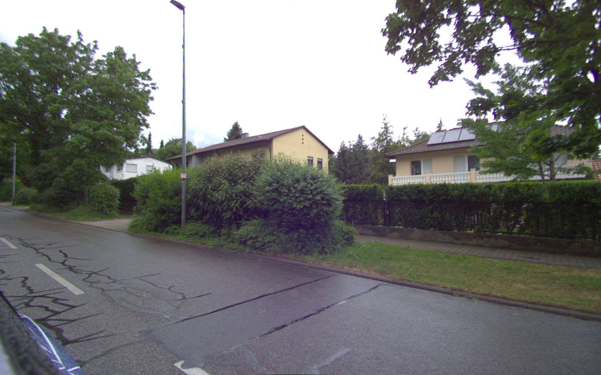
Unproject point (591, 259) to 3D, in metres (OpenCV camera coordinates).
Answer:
(6.97, 1.69, 7.36)

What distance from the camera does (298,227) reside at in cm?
852

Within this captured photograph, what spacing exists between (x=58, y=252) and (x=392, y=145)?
35.6 meters

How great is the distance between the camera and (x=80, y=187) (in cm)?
2028

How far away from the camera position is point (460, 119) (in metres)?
16.3

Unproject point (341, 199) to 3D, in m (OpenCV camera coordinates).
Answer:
(1.23, 0.34, 8.45)

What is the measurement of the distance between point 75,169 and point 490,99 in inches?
869

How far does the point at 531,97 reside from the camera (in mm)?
5605

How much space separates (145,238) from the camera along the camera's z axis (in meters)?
12.1

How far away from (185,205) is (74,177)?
12565mm

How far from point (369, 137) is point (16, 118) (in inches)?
1290

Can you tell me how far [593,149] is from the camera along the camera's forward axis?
5.64m

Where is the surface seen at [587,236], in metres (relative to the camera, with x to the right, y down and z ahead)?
(7.36, 1.23, 7.87)

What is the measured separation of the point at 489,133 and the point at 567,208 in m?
6.09

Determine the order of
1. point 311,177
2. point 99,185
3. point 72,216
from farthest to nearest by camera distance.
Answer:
point 99,185 > point 72,216 > point 311,177

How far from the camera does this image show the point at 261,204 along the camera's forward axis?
10027mm

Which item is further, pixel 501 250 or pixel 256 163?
pixel 256 163

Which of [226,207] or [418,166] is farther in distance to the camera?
[418,166]

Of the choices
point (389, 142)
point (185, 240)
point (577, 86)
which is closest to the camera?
point (577, 86)

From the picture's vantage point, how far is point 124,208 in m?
25.1

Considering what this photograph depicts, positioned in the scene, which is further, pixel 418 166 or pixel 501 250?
pixel 418 166

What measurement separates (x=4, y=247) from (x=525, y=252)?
14564 millimetres

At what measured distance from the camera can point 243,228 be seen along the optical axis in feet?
31.2
